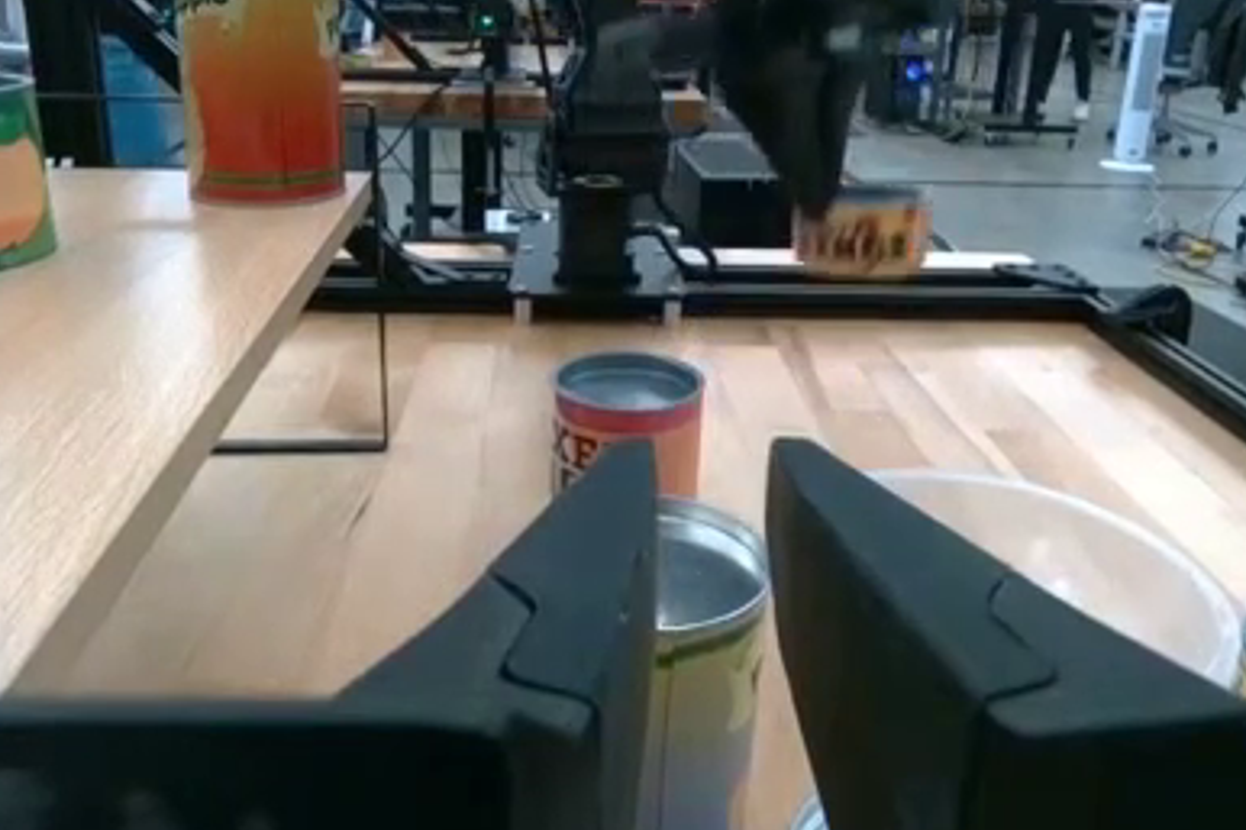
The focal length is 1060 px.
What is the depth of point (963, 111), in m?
5.060
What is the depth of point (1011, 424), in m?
0.609
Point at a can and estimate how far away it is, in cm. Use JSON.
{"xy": [259, 88], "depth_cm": 42.8}
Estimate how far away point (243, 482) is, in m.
0.521
